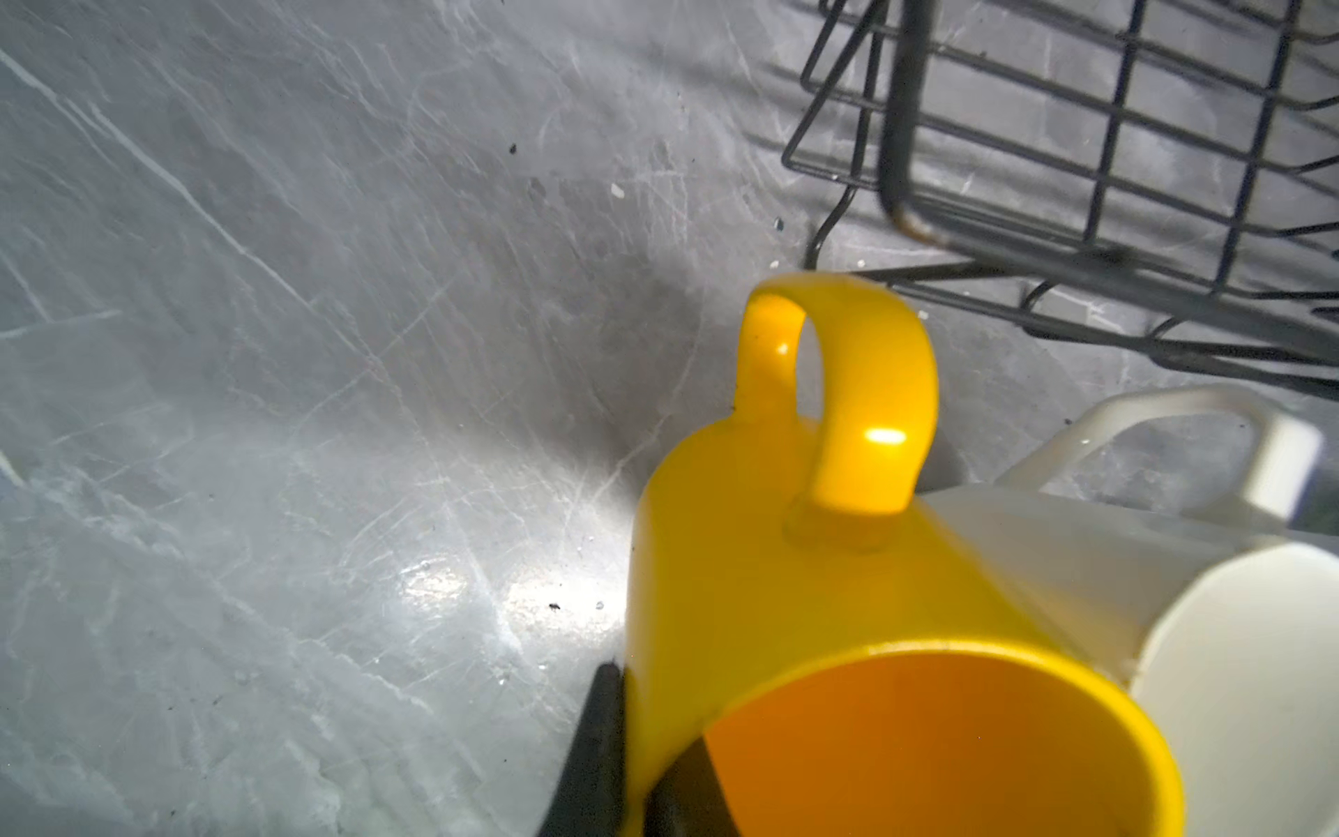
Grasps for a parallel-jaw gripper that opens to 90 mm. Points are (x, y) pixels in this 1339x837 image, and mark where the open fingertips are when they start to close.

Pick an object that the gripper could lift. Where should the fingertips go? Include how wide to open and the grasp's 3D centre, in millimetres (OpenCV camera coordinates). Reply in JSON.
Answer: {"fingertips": [[778, 240], [862, 126]], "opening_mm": 55, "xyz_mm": [71, -90, 187]}

